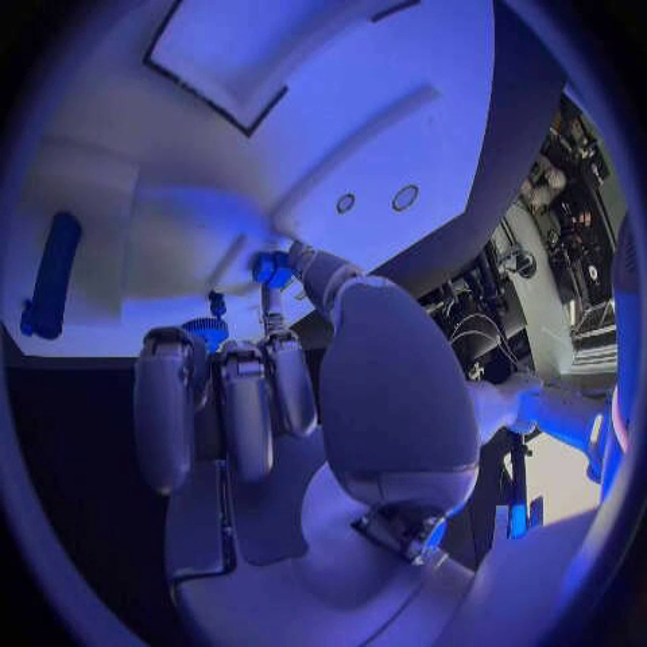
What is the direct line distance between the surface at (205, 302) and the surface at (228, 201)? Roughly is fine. 9 cm
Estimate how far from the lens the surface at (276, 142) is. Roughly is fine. 6 cm
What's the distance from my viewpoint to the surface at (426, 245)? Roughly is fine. 22 cm
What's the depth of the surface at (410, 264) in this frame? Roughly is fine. 26 cm
